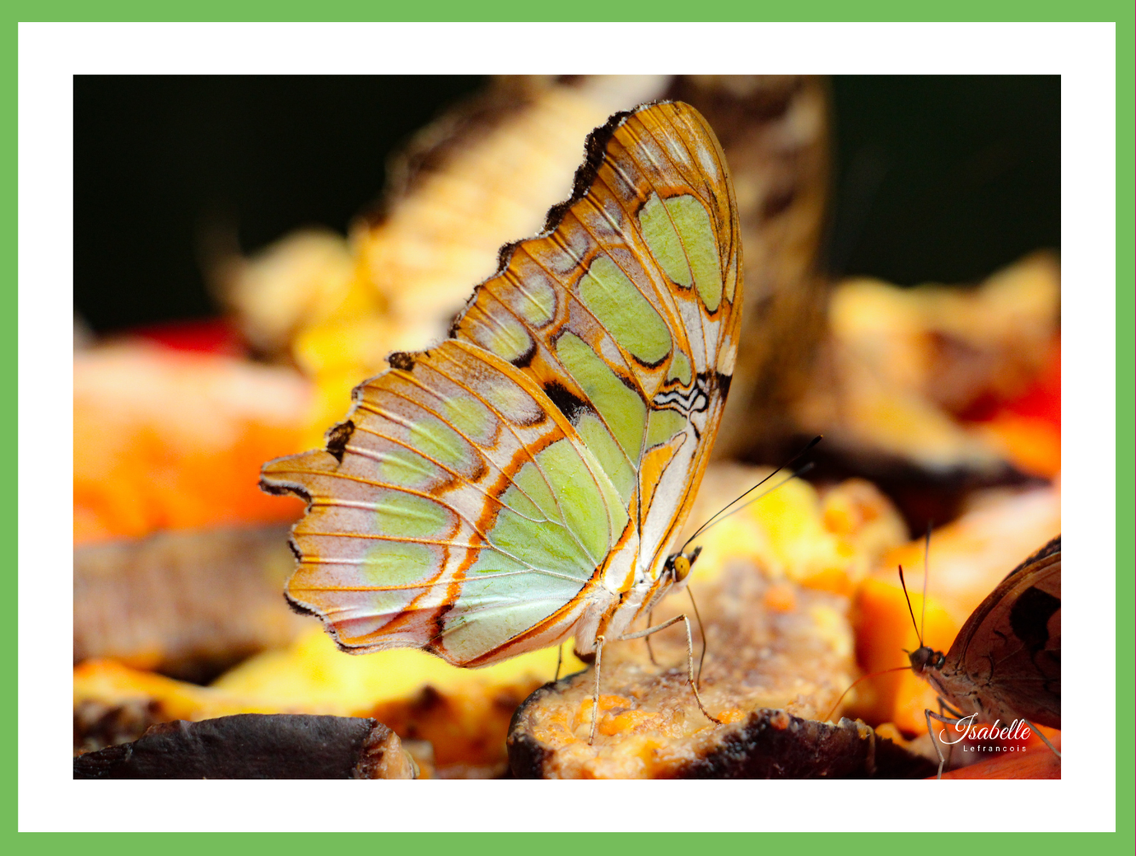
the brown butterfly at x=1002, y=653 camera distance (centimetres) ... 10.9
